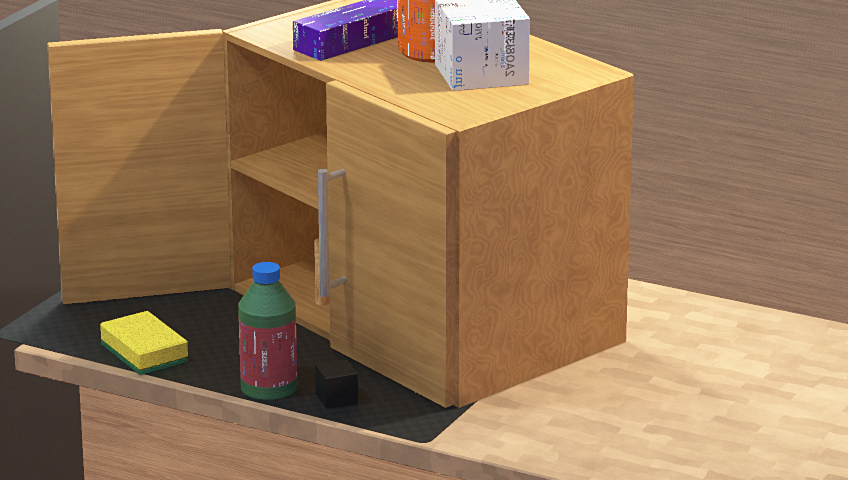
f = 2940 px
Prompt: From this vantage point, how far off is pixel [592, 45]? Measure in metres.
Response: 6.38m

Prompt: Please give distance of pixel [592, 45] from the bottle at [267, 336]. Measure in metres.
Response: 3.23m

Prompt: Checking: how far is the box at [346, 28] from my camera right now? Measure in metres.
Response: 3.34m

